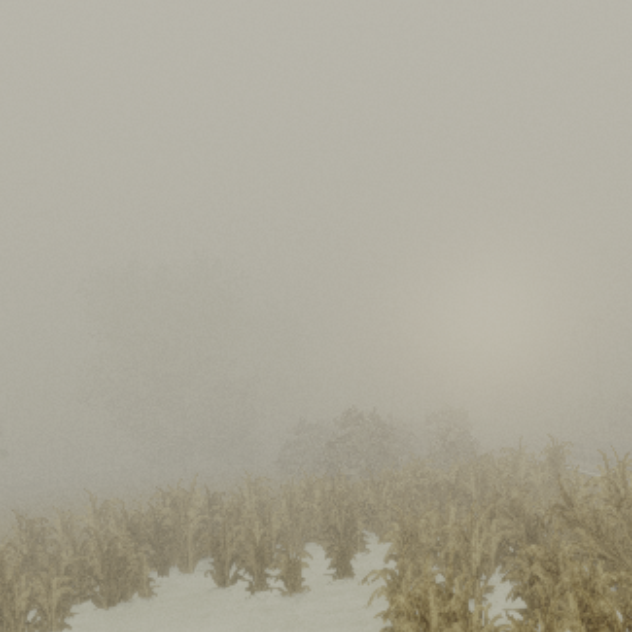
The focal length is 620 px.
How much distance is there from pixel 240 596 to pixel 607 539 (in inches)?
313

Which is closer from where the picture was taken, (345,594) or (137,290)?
(345,594)

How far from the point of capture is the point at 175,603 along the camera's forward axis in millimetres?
12612

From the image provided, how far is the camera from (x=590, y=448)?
32149mm

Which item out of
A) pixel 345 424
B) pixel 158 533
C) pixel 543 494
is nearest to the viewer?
pixel 158 533

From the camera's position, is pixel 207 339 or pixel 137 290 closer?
pixel 137 290

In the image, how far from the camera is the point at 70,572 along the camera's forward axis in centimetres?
1205

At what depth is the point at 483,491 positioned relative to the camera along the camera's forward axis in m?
15.2

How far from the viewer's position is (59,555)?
1237 centimetres

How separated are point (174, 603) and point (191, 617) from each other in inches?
41.8

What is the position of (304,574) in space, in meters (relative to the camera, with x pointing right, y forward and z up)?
(-0.28, 13.74, -6.00)

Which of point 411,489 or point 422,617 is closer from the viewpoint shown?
point 422,617

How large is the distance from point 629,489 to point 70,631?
33.9ft

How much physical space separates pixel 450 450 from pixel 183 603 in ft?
61.5

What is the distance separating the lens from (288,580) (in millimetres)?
11038

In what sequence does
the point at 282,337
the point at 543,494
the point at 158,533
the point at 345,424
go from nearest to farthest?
the point at 158,533
the point at 543,494
the point at 345,424
the point at 282,337

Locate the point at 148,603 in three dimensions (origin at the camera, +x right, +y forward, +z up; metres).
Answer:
(-3.33, 12.34, -5.83)

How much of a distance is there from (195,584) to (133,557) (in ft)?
7.56
